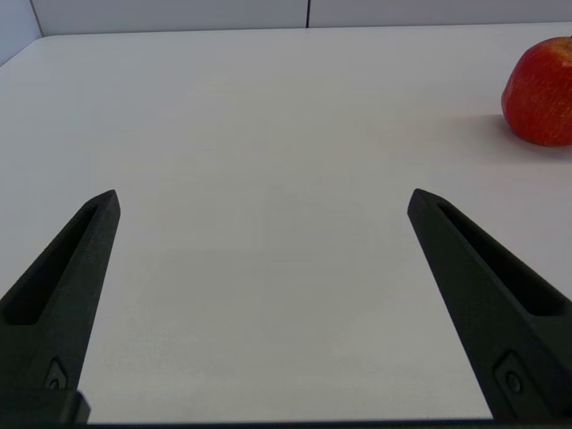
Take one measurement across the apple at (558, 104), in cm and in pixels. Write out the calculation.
True span: about 8.5 cm
Edge pixels: (558, 37), (558, 146)
Span in pixels = 146 - 37 = 109 px
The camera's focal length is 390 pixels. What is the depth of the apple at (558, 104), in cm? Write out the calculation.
Depth = focal length * true span / span in pixels = 390 * 8.5 / 109 = 30.4 cm
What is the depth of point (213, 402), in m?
0.182
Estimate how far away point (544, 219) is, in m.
0.265
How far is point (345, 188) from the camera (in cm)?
30.0
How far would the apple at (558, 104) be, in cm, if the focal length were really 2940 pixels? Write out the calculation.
Depth = focal length * true span / span in pixels = 2940 * 8.5 / 109 = 229.3 cm
